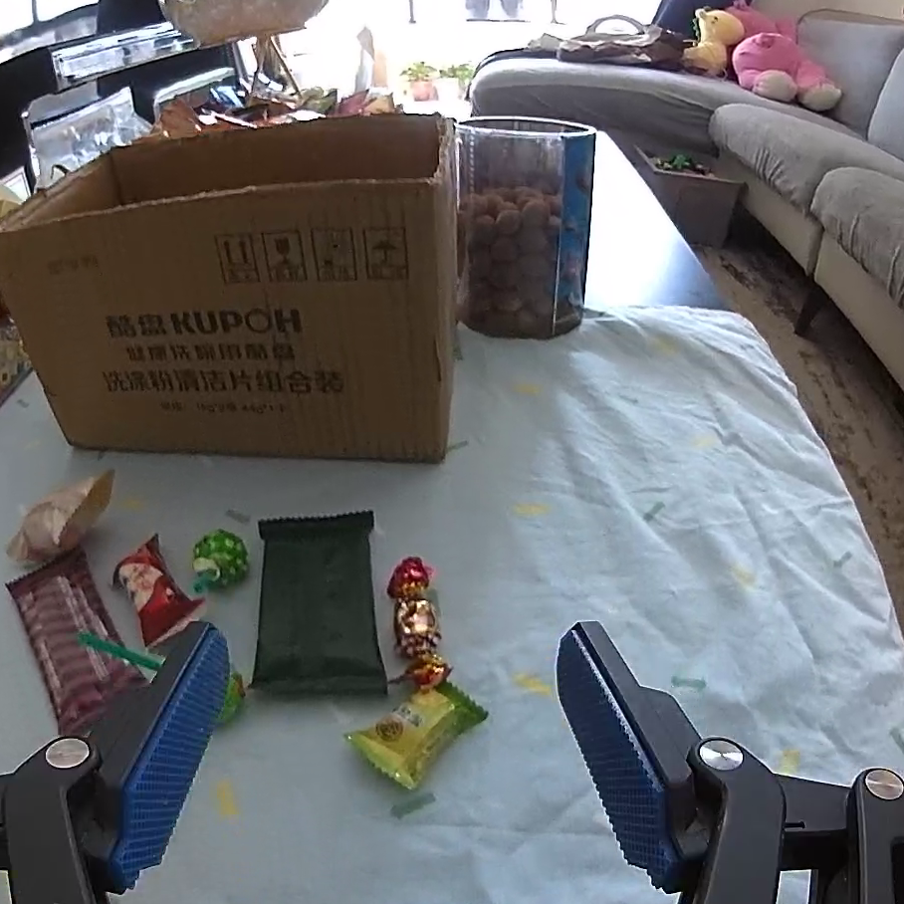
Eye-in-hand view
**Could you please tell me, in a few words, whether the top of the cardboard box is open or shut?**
It is open

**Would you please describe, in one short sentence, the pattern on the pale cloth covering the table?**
It has small, scattered yellow and green dashes.

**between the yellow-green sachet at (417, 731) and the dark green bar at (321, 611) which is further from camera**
The dark green bar is more distant.

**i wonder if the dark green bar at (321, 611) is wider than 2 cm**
Yes.

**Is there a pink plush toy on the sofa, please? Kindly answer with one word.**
Yes

